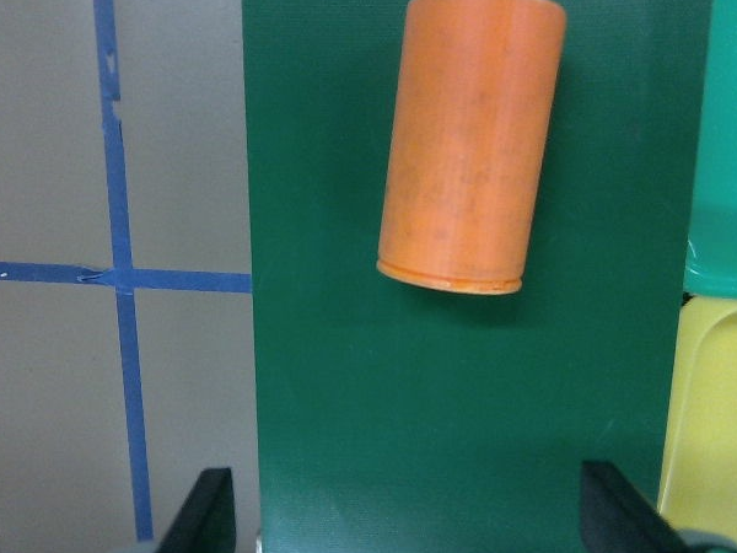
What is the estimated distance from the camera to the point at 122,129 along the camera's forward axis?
0.907 ft

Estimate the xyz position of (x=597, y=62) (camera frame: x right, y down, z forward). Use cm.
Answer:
(7.2, -6.8, 18.1)

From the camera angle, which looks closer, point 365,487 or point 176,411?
point 365,487

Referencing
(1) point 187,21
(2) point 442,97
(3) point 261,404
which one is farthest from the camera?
(1) point 187,21

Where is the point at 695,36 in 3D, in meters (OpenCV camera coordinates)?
(0.101, -0.074, 0.176)

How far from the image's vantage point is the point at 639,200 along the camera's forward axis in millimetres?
188

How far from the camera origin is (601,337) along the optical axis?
0.651 ft

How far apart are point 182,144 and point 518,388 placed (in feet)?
0.624

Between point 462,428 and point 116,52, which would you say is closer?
point 462,428

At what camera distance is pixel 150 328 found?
296 millimetres

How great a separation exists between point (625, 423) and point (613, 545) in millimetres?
86

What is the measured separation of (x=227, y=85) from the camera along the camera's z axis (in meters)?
0.266

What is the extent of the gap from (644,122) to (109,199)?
240 millimetres

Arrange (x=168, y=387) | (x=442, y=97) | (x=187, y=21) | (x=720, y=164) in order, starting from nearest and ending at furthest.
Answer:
1. (x=442, y=97)
2. (x=720, y=164)
3. (x=187, y=21)
4. (x=168, y=387)

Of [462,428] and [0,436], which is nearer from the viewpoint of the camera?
[462,428]

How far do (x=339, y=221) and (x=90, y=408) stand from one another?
20.2 centimetres

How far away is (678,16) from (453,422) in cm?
15.2

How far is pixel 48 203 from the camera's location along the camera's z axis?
11.37 inches

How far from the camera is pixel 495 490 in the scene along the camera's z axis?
21.5 cm

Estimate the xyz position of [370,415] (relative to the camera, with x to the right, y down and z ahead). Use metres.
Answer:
(0.001, 0.052, 0.214)

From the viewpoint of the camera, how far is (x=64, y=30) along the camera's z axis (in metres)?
0.270

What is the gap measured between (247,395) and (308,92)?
16.8 centimetres

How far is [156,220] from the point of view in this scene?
0.284 meters
